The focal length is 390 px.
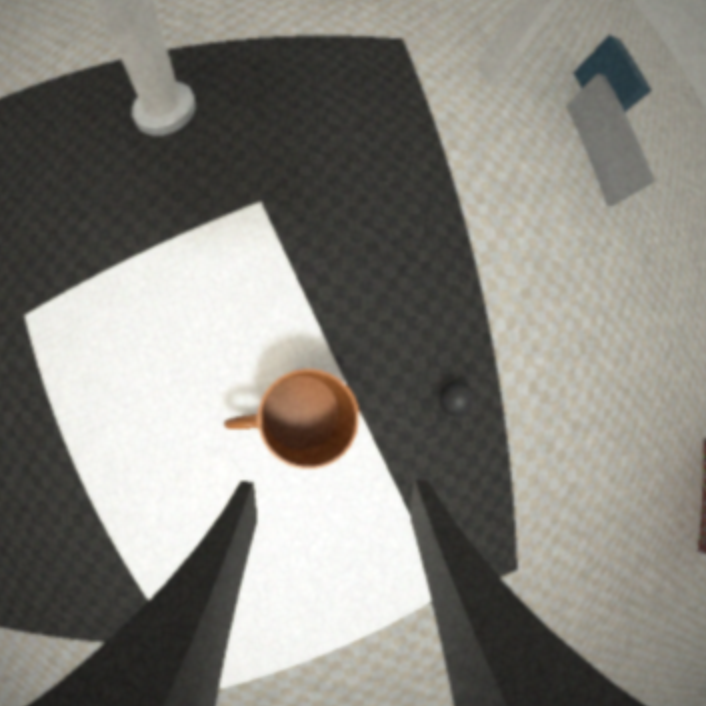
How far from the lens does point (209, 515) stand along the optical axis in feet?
1.34

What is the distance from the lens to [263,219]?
454 millimetres

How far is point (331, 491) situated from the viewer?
441 mm

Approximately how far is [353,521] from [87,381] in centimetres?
35.9

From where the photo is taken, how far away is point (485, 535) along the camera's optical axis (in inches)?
18.64

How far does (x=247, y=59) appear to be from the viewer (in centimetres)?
47.0

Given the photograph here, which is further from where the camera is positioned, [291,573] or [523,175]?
[523,175]

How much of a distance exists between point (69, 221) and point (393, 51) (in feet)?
1.87

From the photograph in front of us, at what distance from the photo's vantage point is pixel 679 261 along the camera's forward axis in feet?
6.13

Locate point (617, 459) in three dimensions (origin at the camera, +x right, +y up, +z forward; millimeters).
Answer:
(1311, -543, 1615)

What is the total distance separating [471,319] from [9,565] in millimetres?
727

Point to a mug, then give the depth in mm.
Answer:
[305,419], 439 mm

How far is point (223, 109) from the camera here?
17.96 inches

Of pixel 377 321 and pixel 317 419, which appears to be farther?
pixel 377 321

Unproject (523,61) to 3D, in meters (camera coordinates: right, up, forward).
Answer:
(1.067, 1.745, 1.777)

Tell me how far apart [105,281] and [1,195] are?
25.7 centimetres

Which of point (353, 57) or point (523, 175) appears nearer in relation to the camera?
point (353, 57)

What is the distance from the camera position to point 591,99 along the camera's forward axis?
5.214 feet
